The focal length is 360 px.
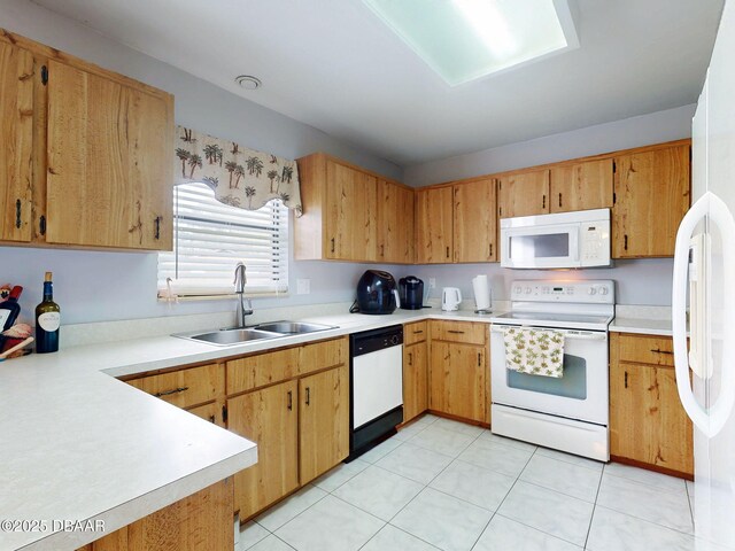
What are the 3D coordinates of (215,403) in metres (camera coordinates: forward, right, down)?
(1.59, -0.67, 0.56)

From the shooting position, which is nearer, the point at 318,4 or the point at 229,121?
the point at 318,4

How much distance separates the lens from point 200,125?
2164mm

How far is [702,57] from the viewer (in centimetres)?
198

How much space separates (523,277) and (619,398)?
119cm

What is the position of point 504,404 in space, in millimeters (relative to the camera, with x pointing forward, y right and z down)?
(2668, 1015, 955)

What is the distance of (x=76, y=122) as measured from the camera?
1.44m

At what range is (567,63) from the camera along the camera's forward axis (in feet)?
6.64

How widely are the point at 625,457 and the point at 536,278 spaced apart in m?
1.39

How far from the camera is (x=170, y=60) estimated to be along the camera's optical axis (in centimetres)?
199

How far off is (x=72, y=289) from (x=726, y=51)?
2338 millimetres

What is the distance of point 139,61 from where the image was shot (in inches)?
75.0

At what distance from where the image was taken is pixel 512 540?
162cm

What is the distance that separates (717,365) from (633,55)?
79.0 inches

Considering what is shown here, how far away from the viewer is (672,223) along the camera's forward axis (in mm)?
2371

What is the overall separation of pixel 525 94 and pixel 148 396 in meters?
2.62

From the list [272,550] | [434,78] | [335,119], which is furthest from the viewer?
[335,119]

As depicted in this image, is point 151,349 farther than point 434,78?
No

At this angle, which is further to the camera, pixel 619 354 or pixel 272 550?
pixel 619 354

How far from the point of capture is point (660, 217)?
2400 millimetres

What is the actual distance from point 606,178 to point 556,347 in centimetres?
127

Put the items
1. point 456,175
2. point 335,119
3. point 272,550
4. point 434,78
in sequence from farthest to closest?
point 456,175, point 335,119, point 434,78, point 272,550

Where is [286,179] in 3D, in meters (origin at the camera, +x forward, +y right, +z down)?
(2.59, -0.58, -0.69)
